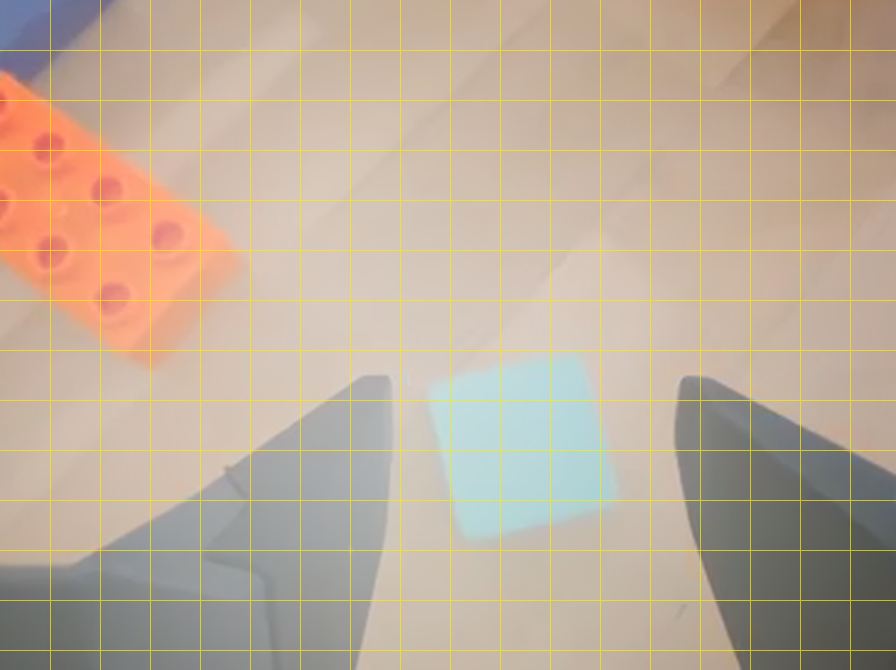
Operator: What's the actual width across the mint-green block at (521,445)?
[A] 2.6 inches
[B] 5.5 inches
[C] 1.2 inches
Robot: C
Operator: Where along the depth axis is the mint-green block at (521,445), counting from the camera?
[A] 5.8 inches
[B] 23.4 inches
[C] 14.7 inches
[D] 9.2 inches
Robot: A
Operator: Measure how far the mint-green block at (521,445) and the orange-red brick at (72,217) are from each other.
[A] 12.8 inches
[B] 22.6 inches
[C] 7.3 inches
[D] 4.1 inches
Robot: D
